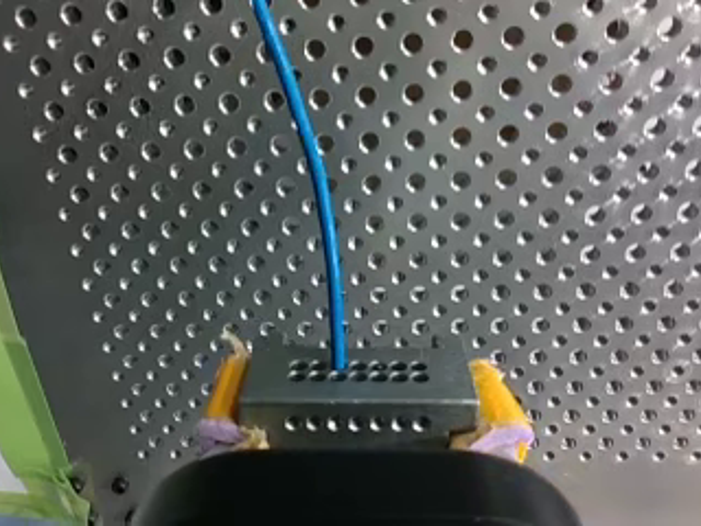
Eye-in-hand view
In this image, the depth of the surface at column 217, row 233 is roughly 32 centimetres.
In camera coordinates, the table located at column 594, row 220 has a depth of 30 centimetres.
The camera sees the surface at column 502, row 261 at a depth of 32 centimetres.
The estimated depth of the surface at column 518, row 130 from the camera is 29 centimetres.
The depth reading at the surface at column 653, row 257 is 31 centimetres.
